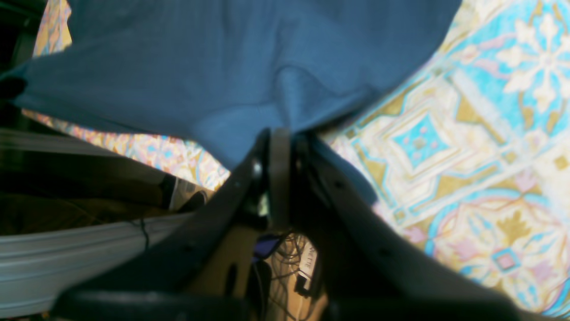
[INFO] shallower of point (59, 172) and the patterned tabletop at (490, 134): patterned tabletop at (490, 134)
